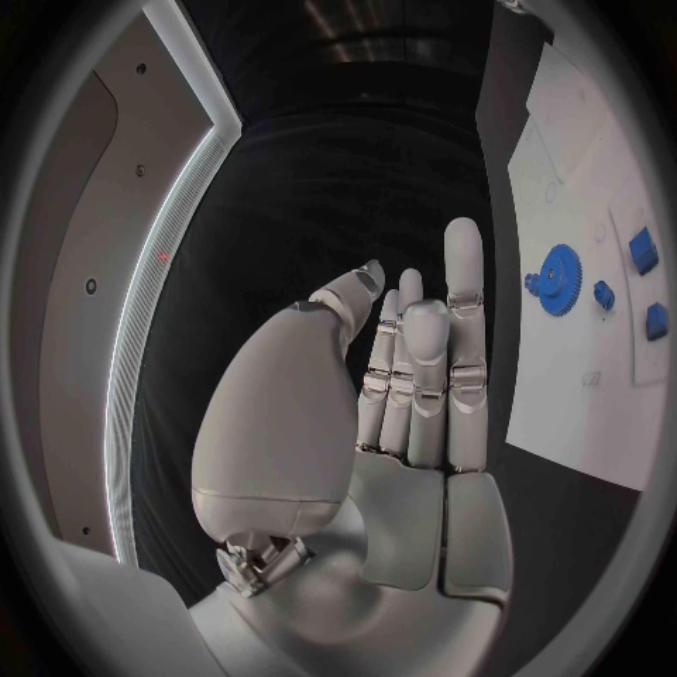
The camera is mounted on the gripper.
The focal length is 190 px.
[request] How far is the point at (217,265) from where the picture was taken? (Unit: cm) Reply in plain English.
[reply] The distance from the camera to the point at (217,265) is 79.9 cm.
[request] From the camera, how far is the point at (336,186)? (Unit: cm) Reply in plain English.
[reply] The distance from the camera to the point at (336,186) is 72.2 cm.
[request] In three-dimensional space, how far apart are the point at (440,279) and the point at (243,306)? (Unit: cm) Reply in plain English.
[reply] The 3D distance between the point at (440,279) and the point at (243,306) comes to 72.2 cm.
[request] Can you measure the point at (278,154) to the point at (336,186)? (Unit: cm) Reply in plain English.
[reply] The Euclidean distance from the point at (278,154) to the point at (336,186) measures 51.3 cm.
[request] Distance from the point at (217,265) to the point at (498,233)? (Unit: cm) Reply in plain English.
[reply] In the real scene, the point at (498,233) and the point at (217,265) are separated by 107.1 cm, point to point.
